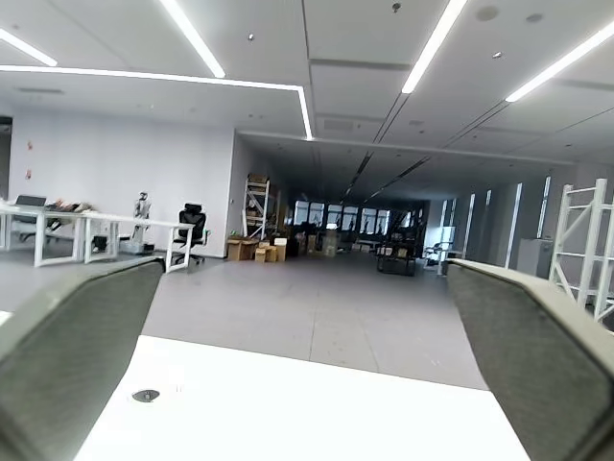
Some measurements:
lens-to-spot at (609, 355) distance (cm): 5.0
nearest to cam (the spot at (596, 361)|the spot at (244, 418)): spot at (596, 361)
the spot at (181, 391) camera range (cm): 35.3
the spot at (244, 418) to the spot at (596, 361) dist (cm): 34.0
the spot at (91, 398) distance from lens (cm): 6.8
the spot at (175, 392) depth from viewpoint (cm): 35.2
the spot at (132, 314) distance from lens (cm): 8.4
